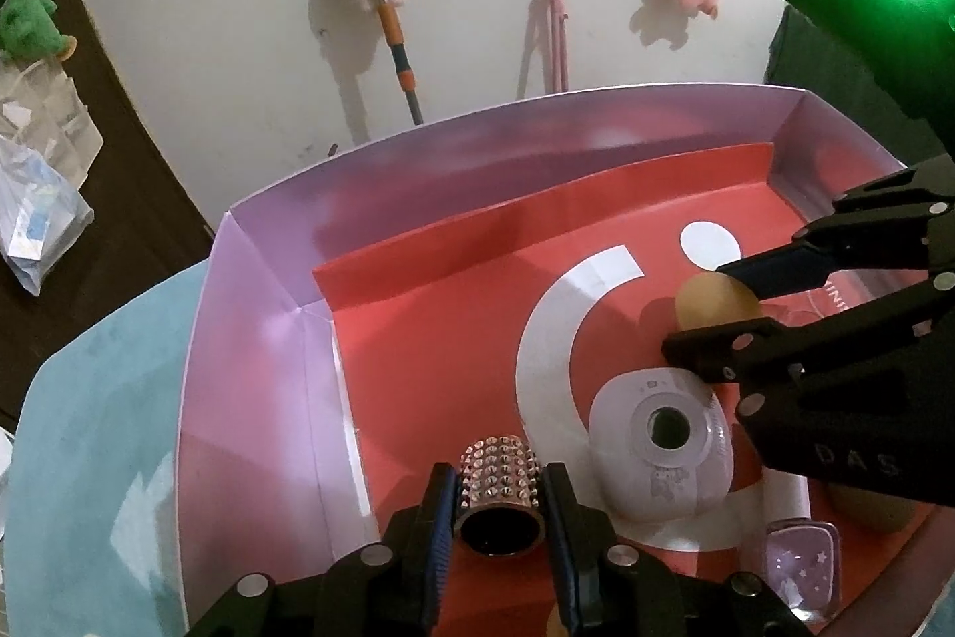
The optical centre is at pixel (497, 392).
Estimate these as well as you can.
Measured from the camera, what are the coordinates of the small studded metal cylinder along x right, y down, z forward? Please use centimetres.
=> (0.1, 3.1, 10.3)
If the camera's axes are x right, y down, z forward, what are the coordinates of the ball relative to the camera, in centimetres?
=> (8.2, -2.6, 14.1)
